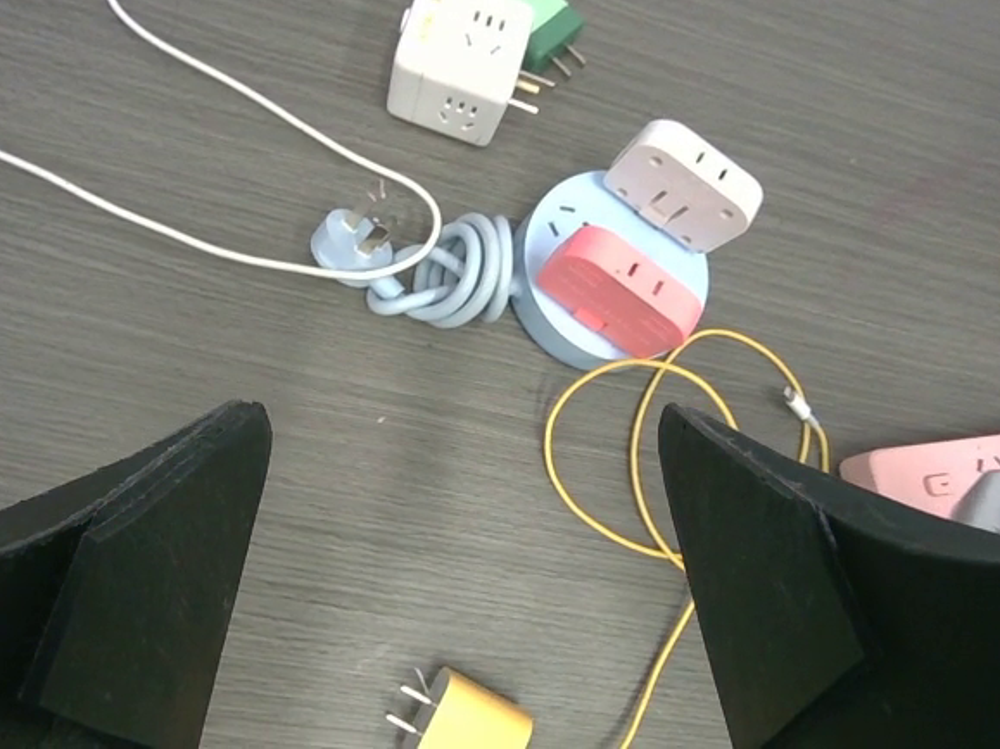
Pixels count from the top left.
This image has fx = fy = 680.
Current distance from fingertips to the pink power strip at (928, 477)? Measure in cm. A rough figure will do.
31
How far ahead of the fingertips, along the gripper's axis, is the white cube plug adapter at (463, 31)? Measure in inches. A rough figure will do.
9
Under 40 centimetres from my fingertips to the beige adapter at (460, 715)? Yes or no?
Yes
